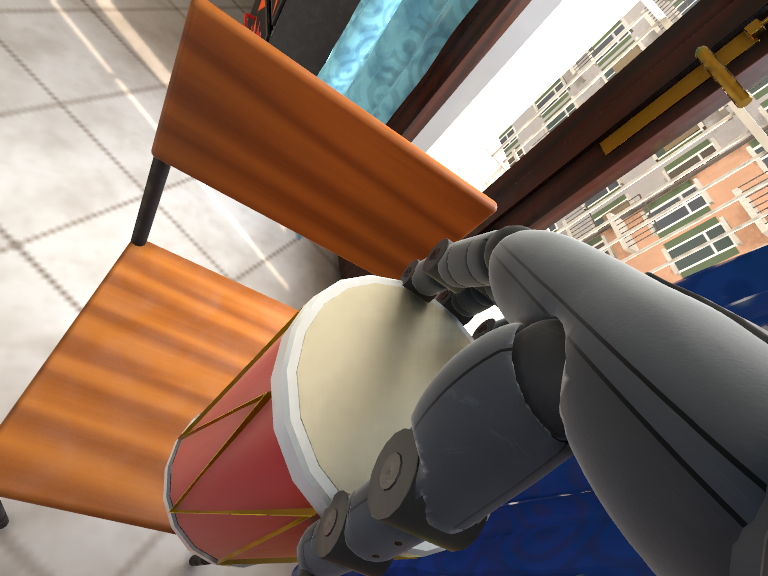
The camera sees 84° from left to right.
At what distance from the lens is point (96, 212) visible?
1066 mm

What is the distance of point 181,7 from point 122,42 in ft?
1.277

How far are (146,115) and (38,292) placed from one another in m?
0.664

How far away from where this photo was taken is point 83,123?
1.165 meters

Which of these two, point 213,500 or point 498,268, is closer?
point 498,268

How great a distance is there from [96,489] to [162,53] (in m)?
1.510

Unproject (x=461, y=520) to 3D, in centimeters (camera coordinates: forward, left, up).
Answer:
(9.4, -1.7, -5.2)

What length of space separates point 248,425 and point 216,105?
0.358 m

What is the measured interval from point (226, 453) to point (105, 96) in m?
1.450

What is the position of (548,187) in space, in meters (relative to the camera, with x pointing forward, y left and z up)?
(0.791, -0.307, 0.188)

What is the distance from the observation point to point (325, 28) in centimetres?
115.9

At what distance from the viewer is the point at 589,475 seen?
2.66 inches

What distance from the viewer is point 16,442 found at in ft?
1.445

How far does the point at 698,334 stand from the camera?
64 millimetres

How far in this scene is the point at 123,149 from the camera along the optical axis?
119.7 centimetres

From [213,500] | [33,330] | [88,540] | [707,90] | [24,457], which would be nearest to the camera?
[213,500]

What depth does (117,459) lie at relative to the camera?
0.481m

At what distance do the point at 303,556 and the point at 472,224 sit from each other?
0.413 m

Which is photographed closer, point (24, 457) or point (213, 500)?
point (213, 500)

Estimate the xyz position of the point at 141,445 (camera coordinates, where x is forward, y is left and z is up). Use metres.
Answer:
(0.501, 0.287, -0.186)

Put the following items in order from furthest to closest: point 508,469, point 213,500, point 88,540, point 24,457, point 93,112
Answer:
point 93,112 → point 88,540 → point 24,457 → point 213,500 → point 508,469

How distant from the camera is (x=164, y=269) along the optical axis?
621mm
